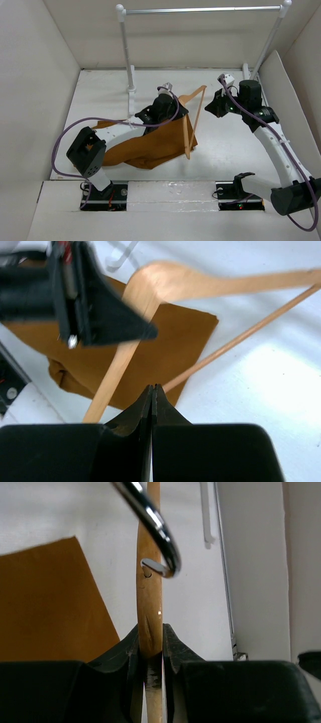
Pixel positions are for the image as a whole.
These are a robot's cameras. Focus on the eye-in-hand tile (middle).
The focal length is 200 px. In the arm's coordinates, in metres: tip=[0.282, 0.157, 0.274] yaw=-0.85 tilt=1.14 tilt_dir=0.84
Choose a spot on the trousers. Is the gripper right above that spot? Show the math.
Trousers: pixel (170, 341)
Where the gripper would land: (194, 403)
Offset right in the picture ≈ -0.036 m
Offset up in the picture ≈ 0.121 m
Picture right, in the arm's axes = (cos(yaw), sin(yaw)) = (cos(-0.85), sin(-0.85)) = (0.660, -0.751)
Picture up, in the arm's axes = (-sin(yaw), cos(yaw)) = (0.751, 0.660)
Move = offset right · picture right + offset up · picture up = -0.036 · (0.660, -0.751) + 0.121 · (0.751, 0.660) = (0.067, 0.107) m
Target = tip + move = (0.282, 0.157) + (0.067, 0.107) = (0.349, 0.264) m
Length of the move = √(0.067² + 0.107²) = 0.126 m
Lined up (within 0.02 m)? 0.126 ≥ 0.02, so no
